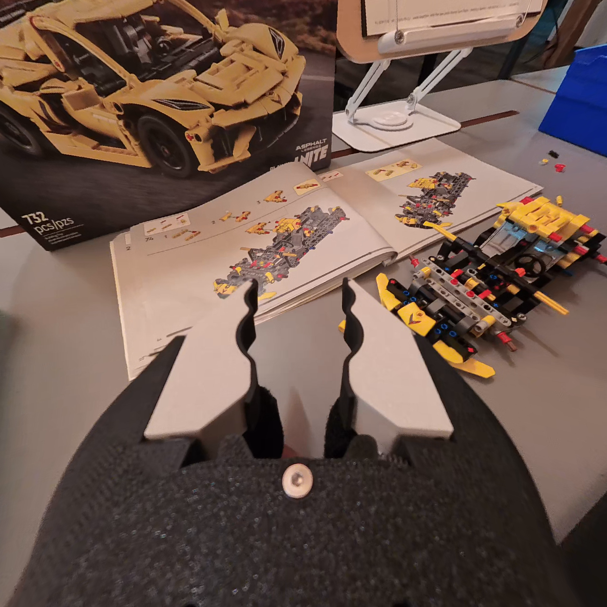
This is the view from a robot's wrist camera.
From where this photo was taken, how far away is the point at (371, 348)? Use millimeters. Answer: 87 millimeters.
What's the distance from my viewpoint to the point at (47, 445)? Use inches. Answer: 7.0 inches.
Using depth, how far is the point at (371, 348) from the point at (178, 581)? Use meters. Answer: 0.069 meters.
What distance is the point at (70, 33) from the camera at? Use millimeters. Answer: 198 millimeters.
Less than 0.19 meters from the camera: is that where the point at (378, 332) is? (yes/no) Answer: Yes.
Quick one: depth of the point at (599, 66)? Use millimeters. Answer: 363 millimeters.
